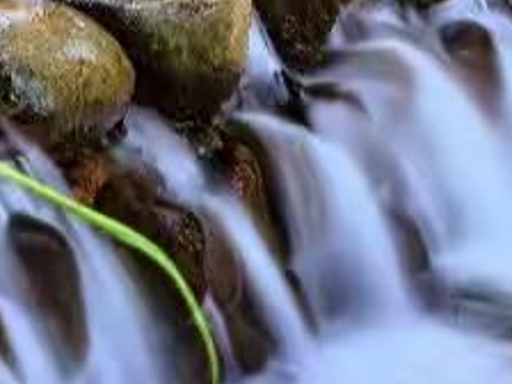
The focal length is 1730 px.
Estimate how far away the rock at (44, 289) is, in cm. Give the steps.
Edge pixels: (22, 213), (76, 364)
Physical size ≈ 36.7 cm
Size in pixels = √((76 - 22)² + (364 - 213)²) = 160 px
Depth = focal length × physical size / size in pixels = 1730 × 36.7 / 160 = 396.8 cm
